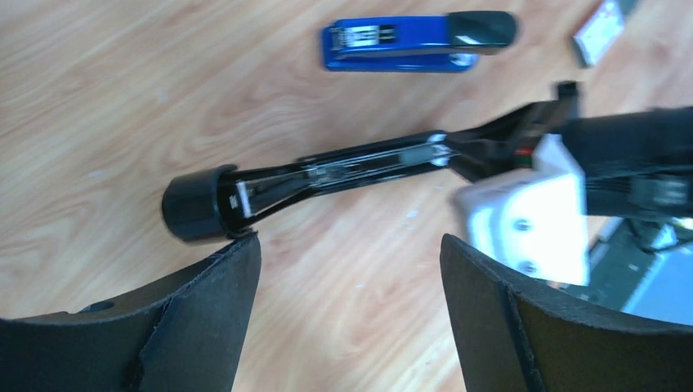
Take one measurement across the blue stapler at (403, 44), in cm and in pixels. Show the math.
Actual size ≈ 14.7 cm
Endpoints: (322, 50), (514, 38)
Size in the image = √((514 − 322)² + (50 − 38)²) = 192 px
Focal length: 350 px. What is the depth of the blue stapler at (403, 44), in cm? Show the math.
Distance = focal length × actual size ÷ size in the image = 350 × 14.7 ÷ 192 = 26.8 cm
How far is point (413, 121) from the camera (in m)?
0.316
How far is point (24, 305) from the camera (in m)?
0.215
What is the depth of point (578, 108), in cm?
21.4
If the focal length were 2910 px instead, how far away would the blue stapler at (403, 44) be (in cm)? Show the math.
Distance = focal length × actual size ÷ size in the image = 2910 × 14.7 ÷ 192 = 222.8 cm
